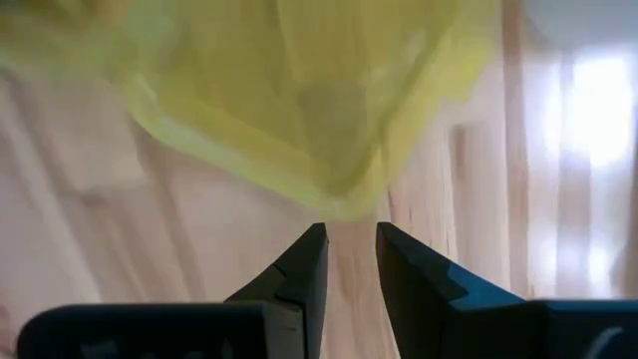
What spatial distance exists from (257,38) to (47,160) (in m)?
0.122

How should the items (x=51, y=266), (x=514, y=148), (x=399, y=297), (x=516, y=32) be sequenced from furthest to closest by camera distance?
(x=514, y=148) > (x=516, y=32) > (x=51, y=266) > (x=399, y=297)

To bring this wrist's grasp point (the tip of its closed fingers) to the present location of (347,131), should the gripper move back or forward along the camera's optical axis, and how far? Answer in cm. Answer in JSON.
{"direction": "forward", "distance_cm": 8.3}

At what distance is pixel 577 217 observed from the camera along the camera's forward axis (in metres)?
0.255

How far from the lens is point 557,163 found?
0.237m

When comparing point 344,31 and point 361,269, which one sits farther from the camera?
point 361,269

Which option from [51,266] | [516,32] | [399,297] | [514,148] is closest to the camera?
[399,297]

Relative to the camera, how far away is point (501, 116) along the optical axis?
216 mm

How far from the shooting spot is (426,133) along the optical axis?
0.205 metres

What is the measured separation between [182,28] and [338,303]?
0.190 m

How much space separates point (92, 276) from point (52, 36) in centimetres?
12.4

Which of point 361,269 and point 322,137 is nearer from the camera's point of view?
point 322,137

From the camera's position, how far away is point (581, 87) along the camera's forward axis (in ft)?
0.740

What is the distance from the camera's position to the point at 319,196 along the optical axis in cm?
19.8

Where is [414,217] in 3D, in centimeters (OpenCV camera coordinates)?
(6.1, 2.6, 21.8)

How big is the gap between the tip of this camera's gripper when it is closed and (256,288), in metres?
0.053

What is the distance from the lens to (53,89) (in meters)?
0.152

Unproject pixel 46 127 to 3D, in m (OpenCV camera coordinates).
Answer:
(-0.136, -0.026, 0.155)

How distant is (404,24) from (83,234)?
0.213 m

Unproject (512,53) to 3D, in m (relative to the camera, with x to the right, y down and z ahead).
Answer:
(0.122, -0.082, 0.206)

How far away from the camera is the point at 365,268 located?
0.717 feet

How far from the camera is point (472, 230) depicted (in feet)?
0.764

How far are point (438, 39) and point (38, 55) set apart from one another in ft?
0.682

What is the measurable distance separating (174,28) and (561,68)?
244 millimetres

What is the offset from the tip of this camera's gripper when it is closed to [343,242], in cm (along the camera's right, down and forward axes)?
(0.1, 2.3, 10.1)

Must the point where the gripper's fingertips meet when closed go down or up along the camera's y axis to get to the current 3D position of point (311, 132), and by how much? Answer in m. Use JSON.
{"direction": "up", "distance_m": 0.046}

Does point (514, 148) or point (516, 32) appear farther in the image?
point (514, 148)
